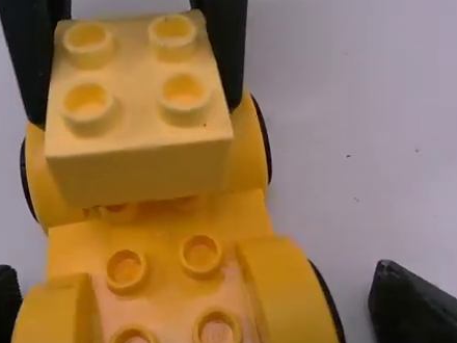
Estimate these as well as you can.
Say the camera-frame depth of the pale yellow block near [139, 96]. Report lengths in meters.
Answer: Its depth is about 0.076m.
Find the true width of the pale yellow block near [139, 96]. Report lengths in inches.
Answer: Best guess: 1.3in.
